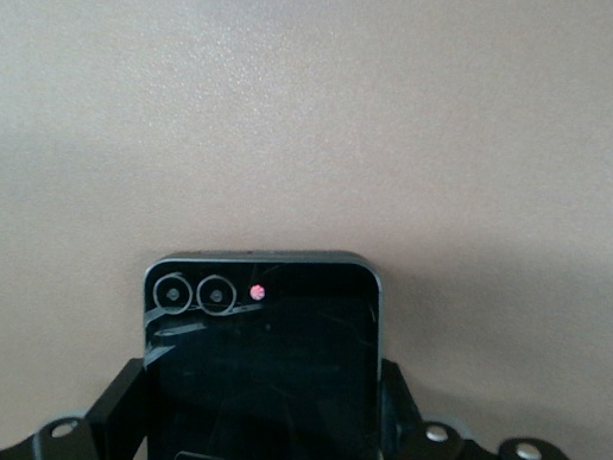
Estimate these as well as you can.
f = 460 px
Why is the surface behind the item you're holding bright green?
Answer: The surface isn't bright green; it's a plain beige or tan colour.
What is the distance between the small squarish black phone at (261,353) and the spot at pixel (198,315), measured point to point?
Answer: 2.3 cm.
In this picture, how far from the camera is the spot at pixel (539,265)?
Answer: 14.6 cm.
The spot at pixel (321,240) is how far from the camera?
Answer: 15.0 cm.
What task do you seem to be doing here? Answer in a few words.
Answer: Gripping a phone
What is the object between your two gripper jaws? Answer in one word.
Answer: Phone
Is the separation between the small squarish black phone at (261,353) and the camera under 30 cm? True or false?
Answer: True.
